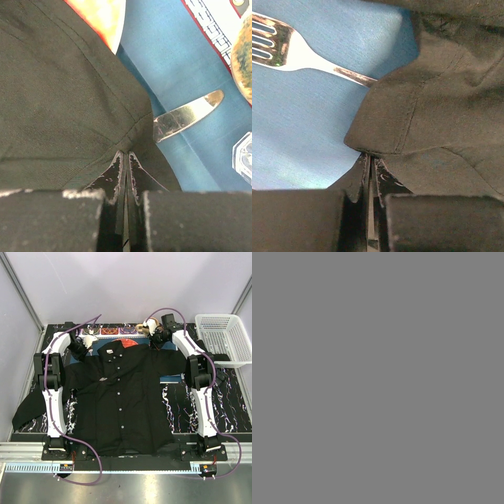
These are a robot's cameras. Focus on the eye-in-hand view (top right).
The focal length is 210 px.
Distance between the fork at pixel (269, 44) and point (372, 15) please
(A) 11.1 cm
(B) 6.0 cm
B
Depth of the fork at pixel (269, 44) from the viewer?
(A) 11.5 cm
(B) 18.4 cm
A
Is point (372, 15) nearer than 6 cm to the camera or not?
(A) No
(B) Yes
A
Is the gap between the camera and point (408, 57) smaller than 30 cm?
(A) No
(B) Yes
B
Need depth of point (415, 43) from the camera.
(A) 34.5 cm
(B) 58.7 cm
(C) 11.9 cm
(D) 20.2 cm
C
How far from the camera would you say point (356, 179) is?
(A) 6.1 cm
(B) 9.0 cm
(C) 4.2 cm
B
